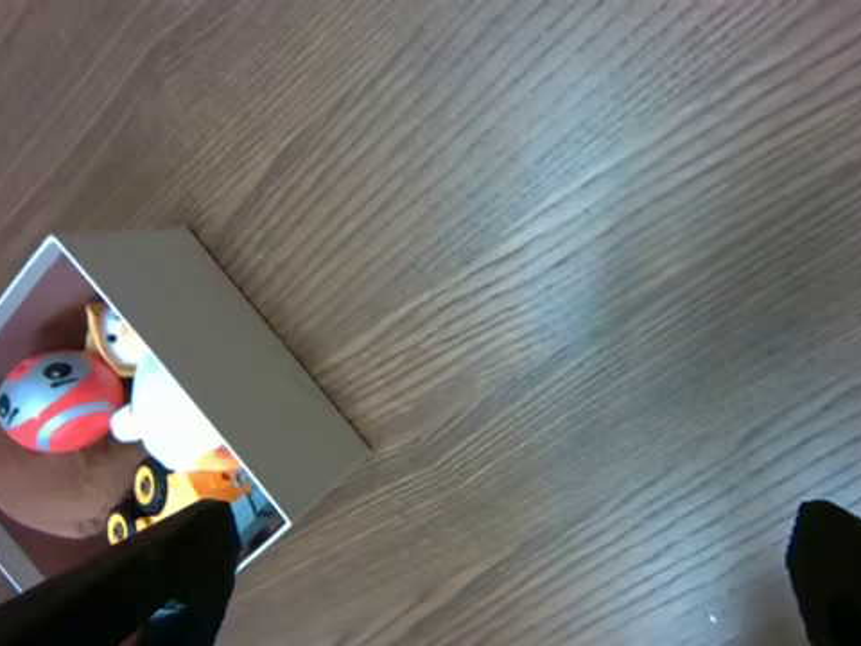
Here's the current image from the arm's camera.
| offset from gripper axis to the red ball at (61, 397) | left by 25 centimetres / down by 10 centimetres |
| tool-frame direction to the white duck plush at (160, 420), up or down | down |
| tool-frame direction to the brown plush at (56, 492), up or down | down |
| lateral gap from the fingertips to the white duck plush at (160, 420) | left by 19 centimetres |
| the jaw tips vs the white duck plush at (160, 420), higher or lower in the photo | lower |
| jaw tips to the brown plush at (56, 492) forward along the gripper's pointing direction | 20 centimetres |
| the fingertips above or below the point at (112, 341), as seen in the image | below |
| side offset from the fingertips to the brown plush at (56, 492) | left by 27 centimetres |
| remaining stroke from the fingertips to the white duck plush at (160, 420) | 20 centimetres |
